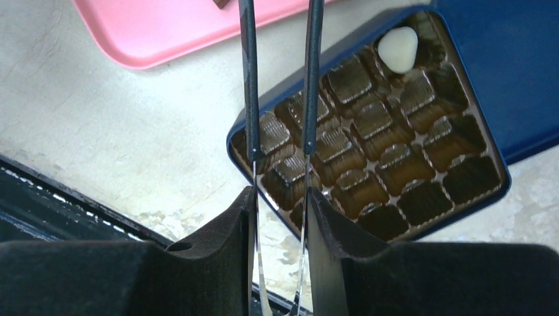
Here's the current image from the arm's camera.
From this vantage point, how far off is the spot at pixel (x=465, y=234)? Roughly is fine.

34 centimetres

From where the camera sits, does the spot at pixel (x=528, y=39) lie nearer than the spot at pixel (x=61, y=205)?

yes

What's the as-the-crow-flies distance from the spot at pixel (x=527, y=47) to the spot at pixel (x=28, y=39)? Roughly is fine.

43 centimetres

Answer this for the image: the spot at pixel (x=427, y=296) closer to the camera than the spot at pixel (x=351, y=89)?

yes

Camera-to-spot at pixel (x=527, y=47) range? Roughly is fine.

24 centimetres

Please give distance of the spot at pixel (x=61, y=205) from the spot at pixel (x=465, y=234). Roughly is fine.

47 centimetres

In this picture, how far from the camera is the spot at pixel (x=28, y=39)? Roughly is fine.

25 centimetres

